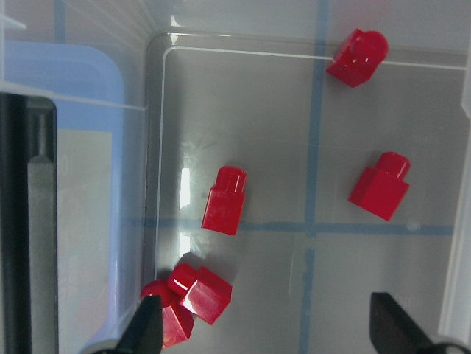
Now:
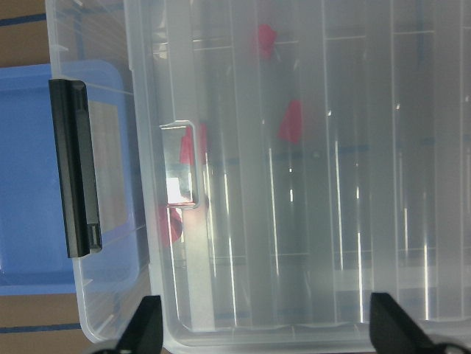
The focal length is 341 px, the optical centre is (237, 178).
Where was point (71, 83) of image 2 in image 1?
[23, 101]
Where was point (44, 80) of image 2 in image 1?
out of view
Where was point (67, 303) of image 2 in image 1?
out of view
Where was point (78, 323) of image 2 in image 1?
out of view
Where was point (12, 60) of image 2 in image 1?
out of view
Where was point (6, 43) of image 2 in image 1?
out of view
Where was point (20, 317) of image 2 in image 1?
out of view
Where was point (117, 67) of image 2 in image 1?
[119, 64]
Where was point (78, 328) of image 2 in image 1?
out of view
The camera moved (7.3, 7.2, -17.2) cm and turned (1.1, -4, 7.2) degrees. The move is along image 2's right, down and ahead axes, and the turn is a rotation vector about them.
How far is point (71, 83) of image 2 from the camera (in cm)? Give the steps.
Match in image 1: (23, 101)
Lens distortion: small
Without the rotation = (23, 101) rotated by (-1.1, 4, -7.2) degrees = (48, 136)
Parallax in y = 136 - 83 = 53 px
Pixels from centre = 136 - 178 = -42 px
Depth = (focal length * move down - pixels from centre * move ahead) / parallax = (341 * 7.2 - (-42) * (-17.2)) / 53 = (2455.2 - 722.4) / 53 = 1732.8 / 53 = 32.7 cm
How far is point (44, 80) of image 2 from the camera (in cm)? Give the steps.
Match in image 1: out of view, so can't triangulate
Estimated depth ≈ 48.9 cm
